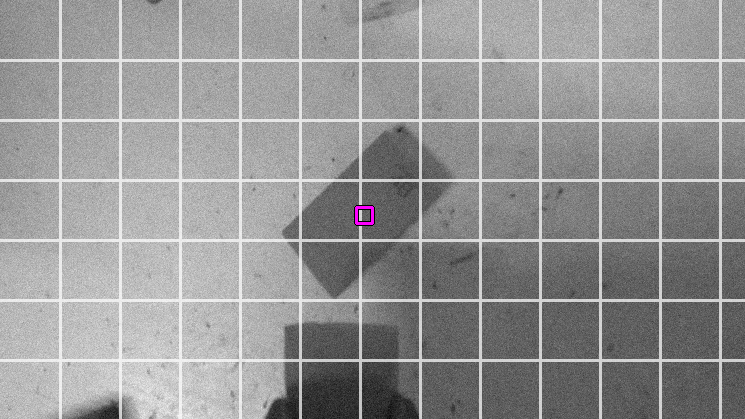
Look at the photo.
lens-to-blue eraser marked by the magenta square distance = 0.134 m
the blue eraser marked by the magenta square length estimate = 0.051 m
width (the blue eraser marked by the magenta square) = 0.025 m
